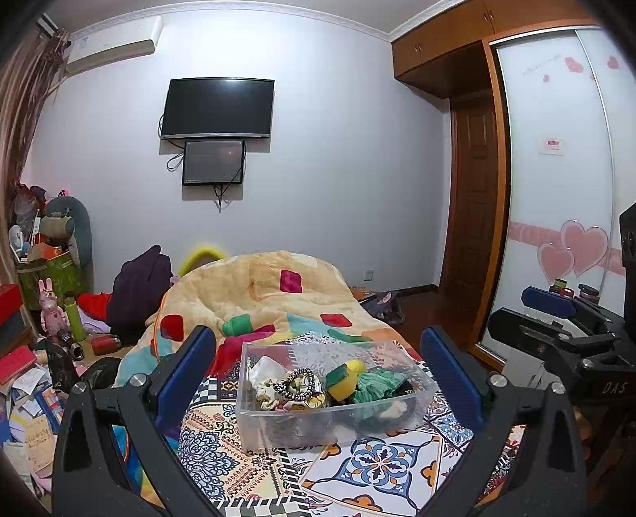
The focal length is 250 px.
> How far off is pixel (423, 142) from whoever took this picture?
1.96 m
> Given pixel (212, 431) and pixel (488, 362), return the one closer to the camera.
pixel (212, 431)
> Could you figure out which of pixel (294, 187) and pixel (384, 396) is farther away?
pixel (294, 187)
> Distance of pixel (480, 134) from camera < 3 m?
yes
> Find the real distance, not the image one, between pixel (384, 396) and pixel (212, 431).
0.23 m
> Pixel (379, 135) to pixel (423, 142), how far?
0.51 m
> Pixel (294, 187) from pixel (480, 134), distance?
1.70 m
> Need depth of pixel (379, 135) from the camera.
1.79 m
